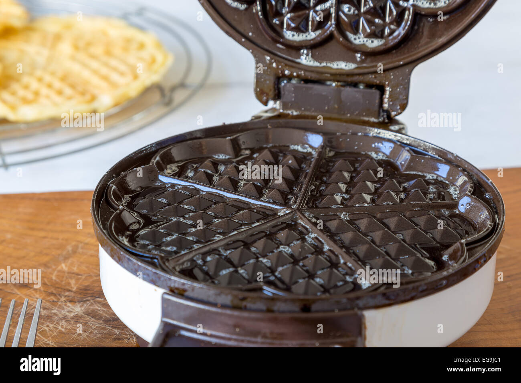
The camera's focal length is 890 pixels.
Question: Would you mind estimating how wide the fork tine located at 34,325 is? In centimeters, please.
Answer: 0.3 cm.

Question: What's the end-to-end length of the brown waffle plate located at 298,212? In centimeters, please.
Answer: 19.1 cm.

Question: Give me the longest visible dimension of the waffle iron hinge located at 333,93. In centimeters, please.
Answer: 8.7 cm.

Question: Could you check which is nearer to the camera, the waffle iron hinge located at 333,93 or the white enamel base located at 378,321?
Answer: The white enamel base.

